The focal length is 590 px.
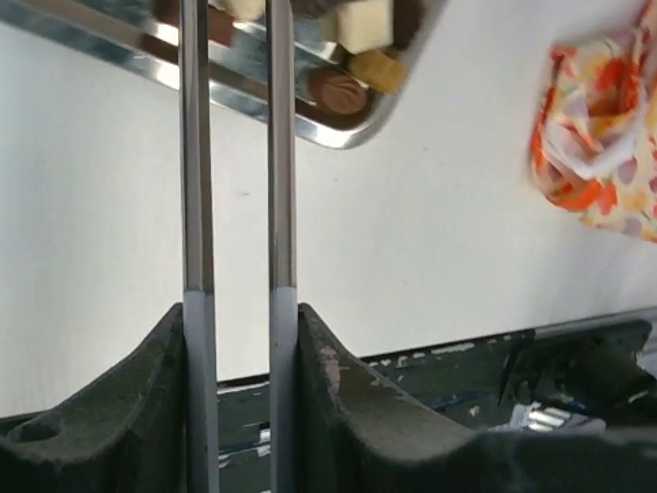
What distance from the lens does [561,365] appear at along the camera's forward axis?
0.614 meters

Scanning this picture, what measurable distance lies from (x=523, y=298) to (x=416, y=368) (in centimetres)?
11.8

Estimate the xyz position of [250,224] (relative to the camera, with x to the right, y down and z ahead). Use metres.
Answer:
(-0.050, -0.014, 0.370)

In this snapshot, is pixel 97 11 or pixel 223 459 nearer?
pixel 97 11

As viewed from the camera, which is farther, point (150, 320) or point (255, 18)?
point (150, 320)

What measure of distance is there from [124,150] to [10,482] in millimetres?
292

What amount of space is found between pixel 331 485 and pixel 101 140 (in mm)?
267

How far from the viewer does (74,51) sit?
0.269 m

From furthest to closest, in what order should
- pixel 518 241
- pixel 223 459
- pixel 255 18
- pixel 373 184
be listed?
pixel 518 241 → pixel 223 459 → pixel 373 184 → pixel 255 18

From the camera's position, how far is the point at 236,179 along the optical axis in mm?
349

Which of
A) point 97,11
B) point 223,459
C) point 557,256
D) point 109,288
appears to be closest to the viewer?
point 97,11

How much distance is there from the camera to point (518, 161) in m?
0.468

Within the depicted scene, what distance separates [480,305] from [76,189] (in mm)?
357

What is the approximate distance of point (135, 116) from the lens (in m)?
0.301

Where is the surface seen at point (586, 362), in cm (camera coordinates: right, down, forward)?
(24.5, 11.2, 60.3)

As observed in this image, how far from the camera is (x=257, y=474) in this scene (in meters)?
0.476

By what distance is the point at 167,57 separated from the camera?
0.945ft

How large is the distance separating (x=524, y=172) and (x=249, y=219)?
23.1 centimetres

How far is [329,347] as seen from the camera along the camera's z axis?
0.109m

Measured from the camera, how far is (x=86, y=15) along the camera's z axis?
0.263 metres

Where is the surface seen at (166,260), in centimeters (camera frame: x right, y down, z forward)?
(-9.9, 0.9, 35.0)

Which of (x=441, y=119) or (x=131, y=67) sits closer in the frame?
(x=131, y=67)

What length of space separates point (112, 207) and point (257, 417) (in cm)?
21.3
